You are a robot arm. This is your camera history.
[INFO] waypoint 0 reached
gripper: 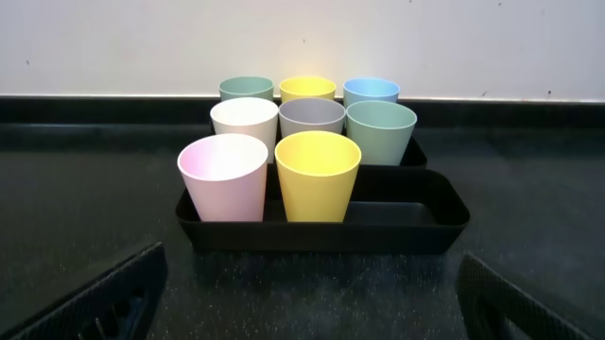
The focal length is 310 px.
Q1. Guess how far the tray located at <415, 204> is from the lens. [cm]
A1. 33.6

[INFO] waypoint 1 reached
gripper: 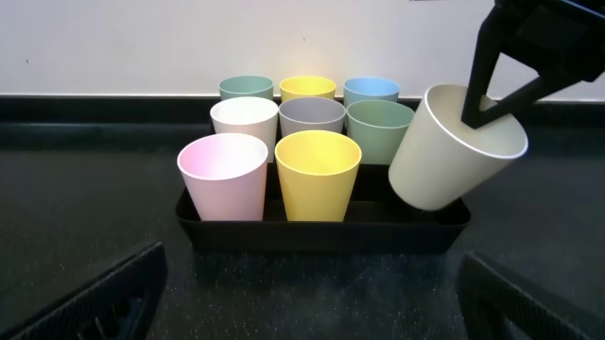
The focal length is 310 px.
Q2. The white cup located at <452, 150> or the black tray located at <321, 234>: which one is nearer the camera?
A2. white cup

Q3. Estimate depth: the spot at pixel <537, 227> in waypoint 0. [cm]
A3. 31.4

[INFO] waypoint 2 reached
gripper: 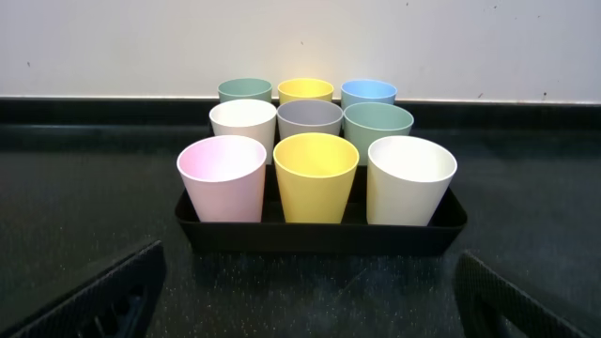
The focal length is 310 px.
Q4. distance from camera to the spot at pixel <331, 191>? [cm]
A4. 24.6

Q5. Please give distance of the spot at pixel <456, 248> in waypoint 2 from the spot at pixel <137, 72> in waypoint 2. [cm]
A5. 49.7

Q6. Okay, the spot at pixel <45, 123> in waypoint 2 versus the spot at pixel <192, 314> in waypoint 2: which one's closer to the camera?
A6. spot at pixel <192, 314> in waypoint 2

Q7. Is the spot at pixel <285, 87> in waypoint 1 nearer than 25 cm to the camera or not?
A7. no

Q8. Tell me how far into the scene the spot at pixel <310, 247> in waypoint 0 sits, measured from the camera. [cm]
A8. 28.2

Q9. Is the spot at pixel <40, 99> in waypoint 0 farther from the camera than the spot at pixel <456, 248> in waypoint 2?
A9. yes

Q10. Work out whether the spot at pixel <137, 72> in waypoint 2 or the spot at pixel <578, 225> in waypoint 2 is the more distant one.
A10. spot at pixel <137, 72> in waypoint 2

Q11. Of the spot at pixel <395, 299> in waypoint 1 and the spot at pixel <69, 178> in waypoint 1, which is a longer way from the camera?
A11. spot at pixel <69, 178> in waypoint 1

